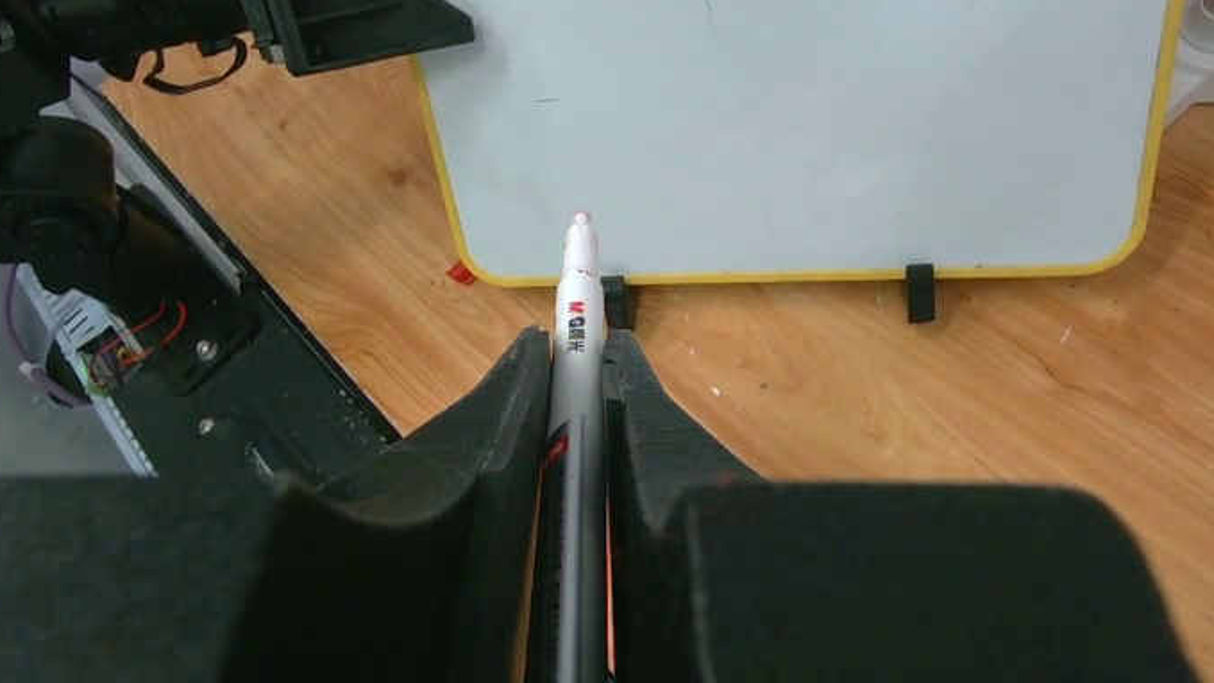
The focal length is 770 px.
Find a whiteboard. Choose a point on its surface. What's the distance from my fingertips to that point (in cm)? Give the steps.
Where the fingertips would meet: at (578, 350), depth ≈ 14.9 cm
Whiteboard: at (814, 65), depth ≈ 36.7 cm
Ahead = object depth - fingertip depth = 36.7 - 14.9 = 21.8 cm
Right of the fingertips ≈ 10.4 cm
Down from the fingertips ≈ -10.8 cm
Straight-line distance = sqrt(ahead^2 + right^2 + down^2) = sqrt(21.8^2 + 10.4^2 + (-10.8)^2) = 26.5 cm
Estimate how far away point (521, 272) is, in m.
0.45
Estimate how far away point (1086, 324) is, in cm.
38.1
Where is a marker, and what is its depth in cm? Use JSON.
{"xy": [567, 646], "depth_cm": 8.9}
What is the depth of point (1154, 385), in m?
0.36
